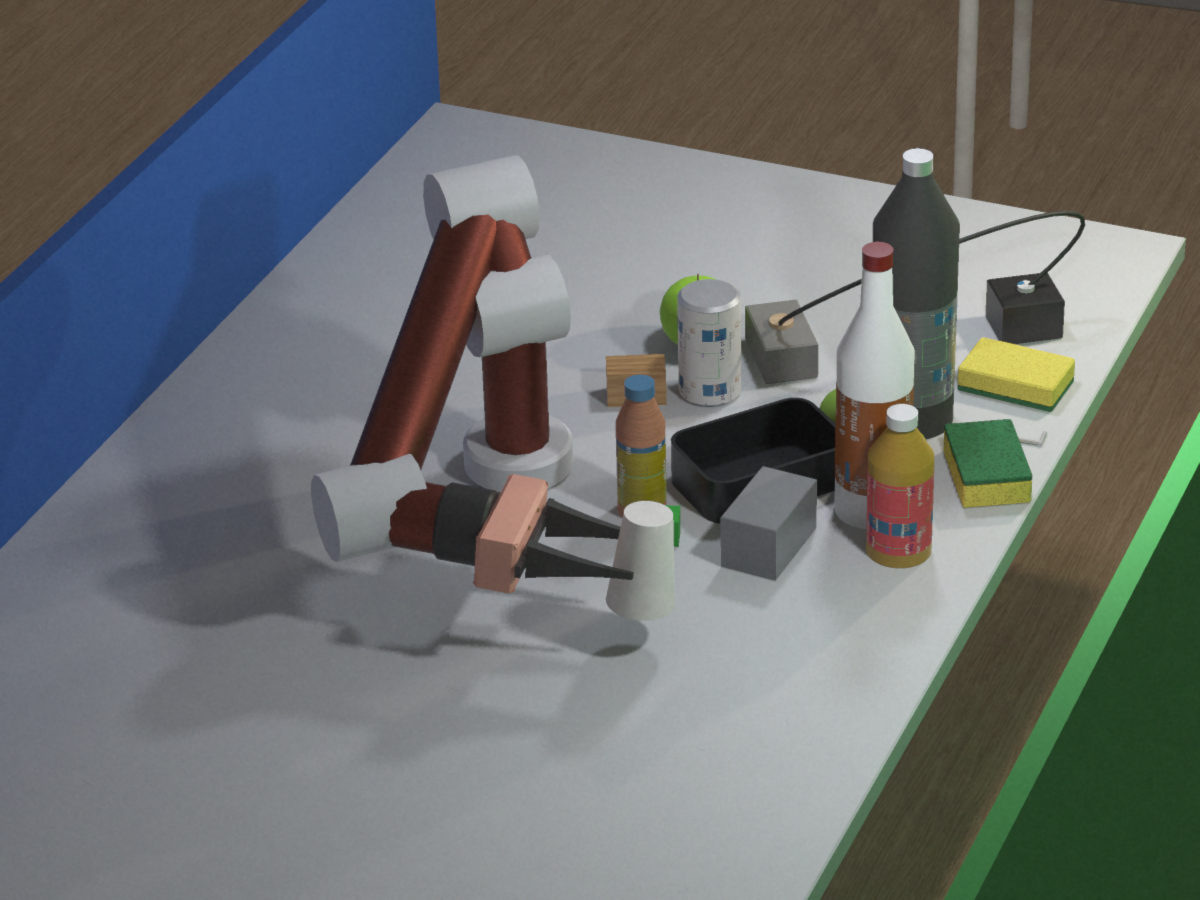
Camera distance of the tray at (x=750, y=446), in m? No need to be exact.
approx. 3.7 m
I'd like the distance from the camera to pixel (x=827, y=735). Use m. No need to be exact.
approx. 3.3 m
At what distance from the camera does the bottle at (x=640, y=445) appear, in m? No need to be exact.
approx. 3.6 m
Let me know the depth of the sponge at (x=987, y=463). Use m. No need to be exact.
approx. 3.6 m
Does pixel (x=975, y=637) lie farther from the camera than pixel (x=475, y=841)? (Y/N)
Y
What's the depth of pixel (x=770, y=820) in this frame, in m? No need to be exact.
approx. 3.2 m
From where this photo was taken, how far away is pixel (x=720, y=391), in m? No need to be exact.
approx. 3.8 m
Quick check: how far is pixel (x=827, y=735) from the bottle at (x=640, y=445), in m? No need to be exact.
approx. 0.4 m
